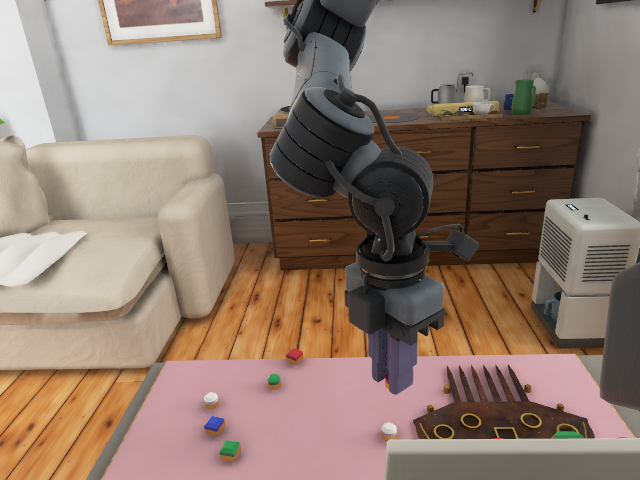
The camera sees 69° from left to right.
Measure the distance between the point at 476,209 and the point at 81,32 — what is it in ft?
7.993

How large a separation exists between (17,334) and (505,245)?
7.764ft

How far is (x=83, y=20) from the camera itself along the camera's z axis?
265.9 cm

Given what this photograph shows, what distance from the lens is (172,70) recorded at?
2744 mm

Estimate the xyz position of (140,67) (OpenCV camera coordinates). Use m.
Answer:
(-1.054, -1.013, 2.746)

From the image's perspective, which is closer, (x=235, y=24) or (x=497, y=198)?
(x=497, y=198)

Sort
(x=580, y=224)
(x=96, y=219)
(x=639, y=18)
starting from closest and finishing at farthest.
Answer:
(x=580, y=224), (x=639, y=18), (x=96, y=219)

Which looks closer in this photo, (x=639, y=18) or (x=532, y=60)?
(x=639, y=18)

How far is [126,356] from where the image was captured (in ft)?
6.360

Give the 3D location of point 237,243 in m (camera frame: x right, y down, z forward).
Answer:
(-0.556, 0.024, 3.151)

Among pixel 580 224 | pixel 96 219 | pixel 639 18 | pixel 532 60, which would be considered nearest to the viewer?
pixel 580 224

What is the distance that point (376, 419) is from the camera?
553 millimetres

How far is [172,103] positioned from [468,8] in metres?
1.772

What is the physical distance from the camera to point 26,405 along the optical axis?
5.998 ft

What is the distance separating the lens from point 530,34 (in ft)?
8.430

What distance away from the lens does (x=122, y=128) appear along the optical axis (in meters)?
2.899

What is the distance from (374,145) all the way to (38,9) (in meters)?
2.932

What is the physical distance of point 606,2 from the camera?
208.0cm

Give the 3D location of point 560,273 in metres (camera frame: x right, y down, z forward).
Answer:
(0.965, 0.134, 1.875)

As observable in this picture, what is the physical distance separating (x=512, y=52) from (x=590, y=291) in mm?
1478

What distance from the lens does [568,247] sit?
1797 mm

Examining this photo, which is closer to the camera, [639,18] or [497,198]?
[639,18]

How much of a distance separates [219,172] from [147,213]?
0.621 m
